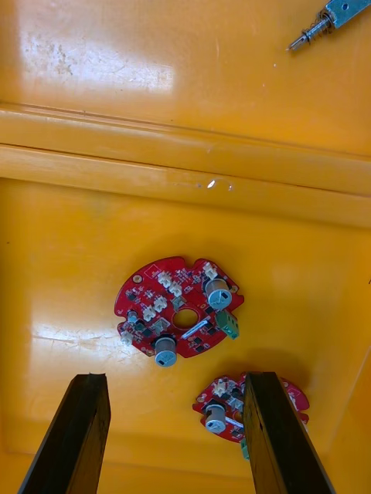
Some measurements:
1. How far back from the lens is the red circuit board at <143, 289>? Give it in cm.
Approx. 21.4 cm
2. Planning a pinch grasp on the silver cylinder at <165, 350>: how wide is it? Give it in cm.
Approx. 1.5 cm
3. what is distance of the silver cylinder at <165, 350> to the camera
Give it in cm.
Approx. 21.9 cm
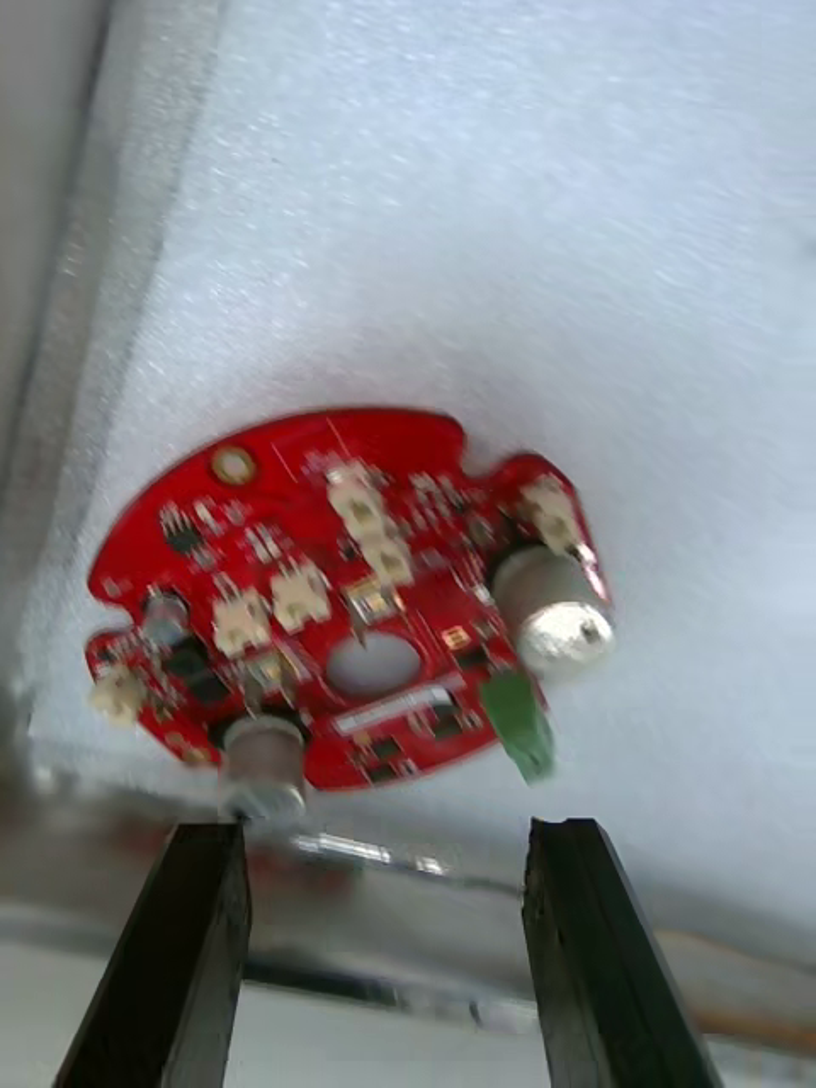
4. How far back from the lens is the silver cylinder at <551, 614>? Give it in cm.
Approx. 10.2 cm
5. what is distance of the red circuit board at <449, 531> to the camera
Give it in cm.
Approx. 10.9 cm
